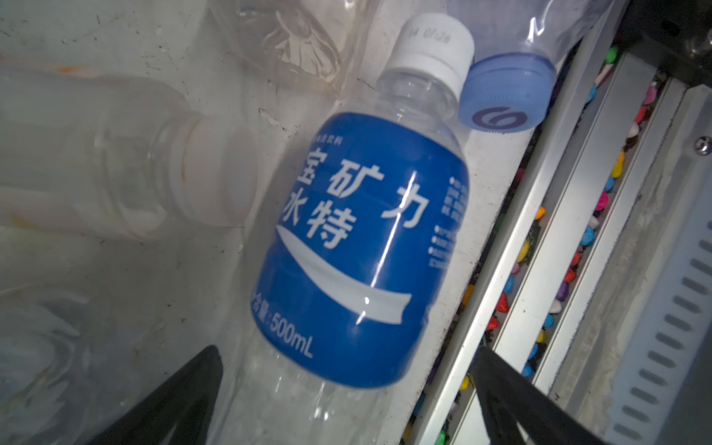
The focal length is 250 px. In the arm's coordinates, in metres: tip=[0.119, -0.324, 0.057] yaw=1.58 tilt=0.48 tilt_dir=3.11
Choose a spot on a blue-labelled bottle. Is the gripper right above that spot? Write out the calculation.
Blue-labelled bottle: pixel (362, 250)
Where the gripper would land: (348, 318)
Offset right in the image ≈ 0.002 m
Offset up in the image ≈ 0.042 m
Image right, in the arm's axes = (cos(yaw), sin(yaw)) = (cos(1.58), sin(1.58)) = (-0.009, 1.000)
Image up, in the arm's axes = (-sin(yaw), cos(yaw)) = (-1.000, -0.009)
Move = offset right × image right + offset up × image up = 0.002 × (-0.009, 1.000) + 0.042 × (-1.000, -0.009) = (-0.042, 0.002) m
Goal = tip + move = (0.119, -0.324) + (-0.042, 0.002) = (0.077, -0.322) m
Length of the move = √((-0.042)² + 0.002²) = 0.042 m
Lined up (within 0.02 m)? 0.042 ≥ 0.02, so no
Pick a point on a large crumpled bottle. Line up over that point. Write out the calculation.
Large crumpled bottle: pixel (504, 96)
Where the gripper would land: (348, 318)
Offset right in the image ≈ 0.057 m
Offset up in the image ≈ 0.092 m
Image right, in the arm's axes = (cos(yaw), sin(yaw)) = (cos(1.58), sin(1.58)) = (-0.009, 1.000)
Image up, in the arm's axes = (-sin(yaw), cos(yaw)) = (-1.000, -0.009)
Move = offset right × image right + offset up × image up = 0.057 × (-0.009, 1.000) + 0.092 × (-1.000, -0.009) = (-0.093, 0.056) m
Goal = tip + move = (0.119, -0.324) + (-0.093, 0.056) = (0.026, -0.268) m
Length of the move = √((-0.093)² + 0.056²) = 0.109 m
Lined up to begin with (within 0.02 m)? 0.109 ≥ 0.02, so no
